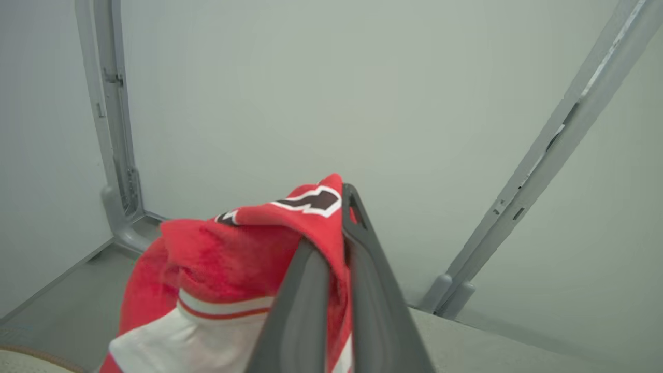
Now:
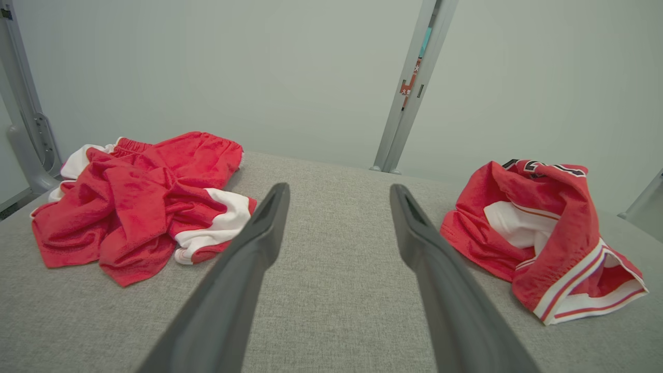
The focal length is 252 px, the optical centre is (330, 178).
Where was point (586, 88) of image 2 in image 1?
out of view
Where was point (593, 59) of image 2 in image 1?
out of view
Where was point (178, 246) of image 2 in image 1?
out of view
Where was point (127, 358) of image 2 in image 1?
out of view
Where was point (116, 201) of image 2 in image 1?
out of view
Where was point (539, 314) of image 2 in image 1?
out of view
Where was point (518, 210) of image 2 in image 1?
out of view
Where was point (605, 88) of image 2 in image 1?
out of view
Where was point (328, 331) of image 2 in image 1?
out of view
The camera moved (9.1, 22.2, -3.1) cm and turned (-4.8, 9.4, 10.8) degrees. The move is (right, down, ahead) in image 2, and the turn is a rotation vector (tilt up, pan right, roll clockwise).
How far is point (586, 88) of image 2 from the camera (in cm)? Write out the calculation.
In image 1: out of view, so can't triangulate
Estimated depth ≈ 67.6 cm
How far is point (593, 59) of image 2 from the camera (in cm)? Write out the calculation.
In image 1: out of view, so can't triangulate
Estimated depth ≈ 63.8 cm
